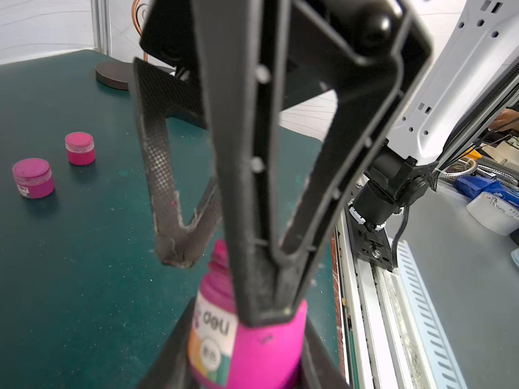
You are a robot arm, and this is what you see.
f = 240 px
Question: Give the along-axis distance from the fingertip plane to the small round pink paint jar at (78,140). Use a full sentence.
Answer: Depth-wise, along the approach, the small round pink paint jar at (78,140) lies in front of the fingers by 25.4 cm.

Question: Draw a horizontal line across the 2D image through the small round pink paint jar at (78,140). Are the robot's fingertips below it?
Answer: Yes.

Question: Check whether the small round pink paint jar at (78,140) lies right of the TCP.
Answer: No.

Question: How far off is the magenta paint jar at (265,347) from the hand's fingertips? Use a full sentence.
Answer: The separation between the fingertips and the magenta paint jar at (265,347) measures 3.8 cm.

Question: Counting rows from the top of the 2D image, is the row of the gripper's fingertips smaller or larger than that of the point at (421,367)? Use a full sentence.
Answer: The row number is smaller for the gripper's fingertips.

